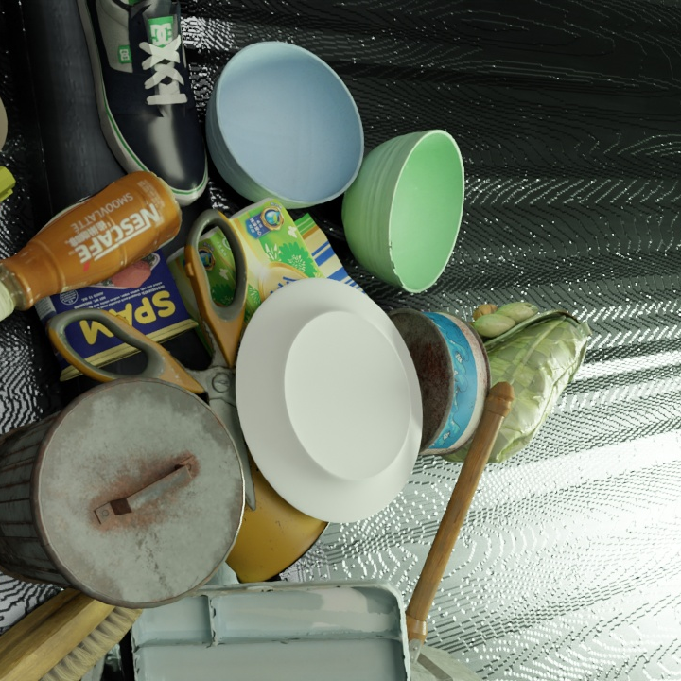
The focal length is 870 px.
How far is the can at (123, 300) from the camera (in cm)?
68.5
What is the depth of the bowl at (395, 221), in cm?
81.6
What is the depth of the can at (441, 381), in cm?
76.9
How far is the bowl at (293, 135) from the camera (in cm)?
78.0
